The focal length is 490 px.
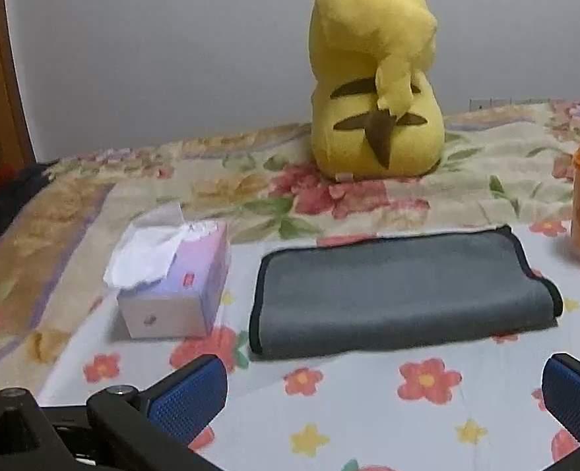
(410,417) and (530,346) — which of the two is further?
(530,346)

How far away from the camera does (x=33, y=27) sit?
163.8 cm

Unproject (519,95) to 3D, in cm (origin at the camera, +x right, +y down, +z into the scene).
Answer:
(88.1, -56.1, 172.2)

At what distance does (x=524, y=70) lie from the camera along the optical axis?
5.480 ft

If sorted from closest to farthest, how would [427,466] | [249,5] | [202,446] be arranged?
[427,466]
[202,446]
[249,5]

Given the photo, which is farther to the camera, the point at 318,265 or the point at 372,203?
the point at 372,203

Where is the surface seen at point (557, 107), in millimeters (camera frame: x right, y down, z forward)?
(629, -317, 1026)

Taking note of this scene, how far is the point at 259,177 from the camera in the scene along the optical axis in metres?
0.903

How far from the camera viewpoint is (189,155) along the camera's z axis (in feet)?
3.363

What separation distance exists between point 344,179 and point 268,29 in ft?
3.489

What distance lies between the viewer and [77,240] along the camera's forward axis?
71.6cm

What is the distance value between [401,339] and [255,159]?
2.046 ft

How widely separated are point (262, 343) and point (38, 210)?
22.77 inches

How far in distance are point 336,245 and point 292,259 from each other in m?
0.058

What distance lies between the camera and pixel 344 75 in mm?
785

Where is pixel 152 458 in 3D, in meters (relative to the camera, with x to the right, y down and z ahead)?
(-0.024, 0.036, 0.074)

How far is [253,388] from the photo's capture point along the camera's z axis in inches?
16.15

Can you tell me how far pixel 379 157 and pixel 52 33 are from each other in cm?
155.8

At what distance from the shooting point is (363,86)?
768 mm

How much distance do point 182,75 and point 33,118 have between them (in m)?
0.691

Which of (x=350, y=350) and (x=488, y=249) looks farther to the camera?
(x=488, y=249)

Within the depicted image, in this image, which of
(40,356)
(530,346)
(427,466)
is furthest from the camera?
(40,356)

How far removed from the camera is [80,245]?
0.703 meters
